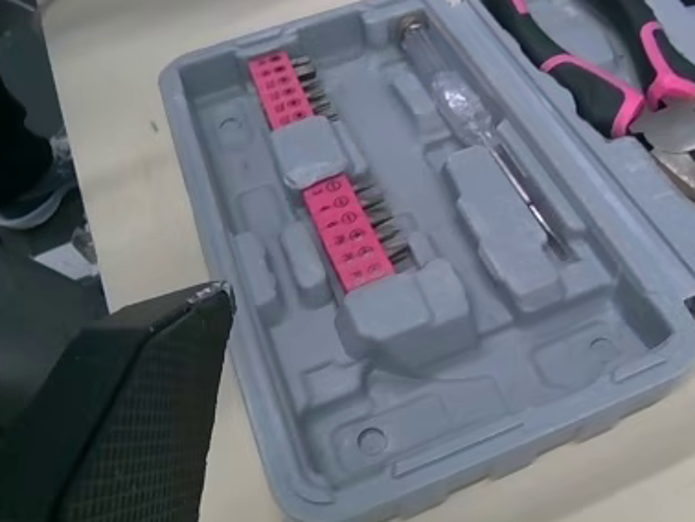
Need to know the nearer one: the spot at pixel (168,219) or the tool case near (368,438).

The tool case near (368,438).

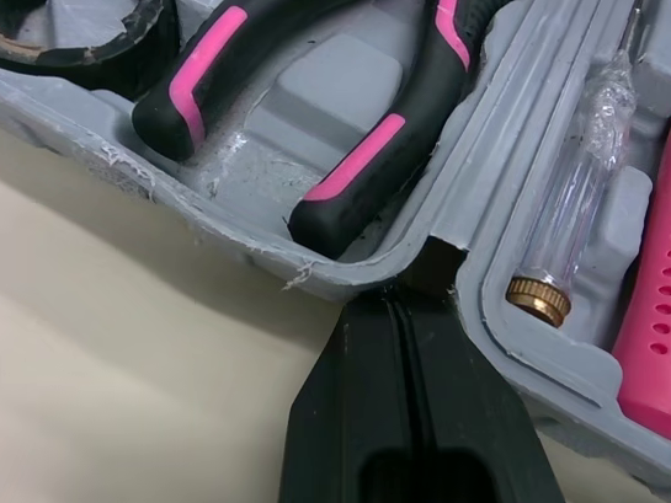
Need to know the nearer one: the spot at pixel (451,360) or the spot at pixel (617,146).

The spot at pixel (451,360).

